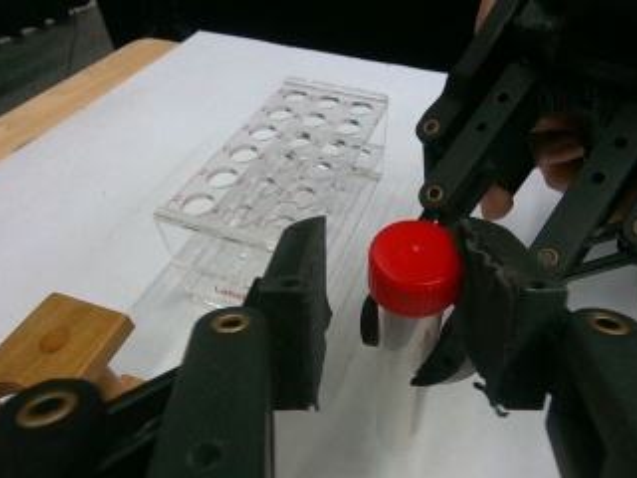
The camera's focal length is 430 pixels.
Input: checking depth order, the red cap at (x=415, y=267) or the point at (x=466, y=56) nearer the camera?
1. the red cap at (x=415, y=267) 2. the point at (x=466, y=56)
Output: 1.
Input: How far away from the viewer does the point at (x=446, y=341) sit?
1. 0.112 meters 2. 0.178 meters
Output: 1.
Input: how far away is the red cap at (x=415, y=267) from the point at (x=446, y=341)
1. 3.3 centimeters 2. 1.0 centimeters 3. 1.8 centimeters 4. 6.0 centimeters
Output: 1.
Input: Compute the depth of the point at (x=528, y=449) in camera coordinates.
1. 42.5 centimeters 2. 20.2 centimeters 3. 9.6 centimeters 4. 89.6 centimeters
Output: 2.
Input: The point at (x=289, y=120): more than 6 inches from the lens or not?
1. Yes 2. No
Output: 1.
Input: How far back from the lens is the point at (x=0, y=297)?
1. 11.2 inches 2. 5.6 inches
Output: 1.
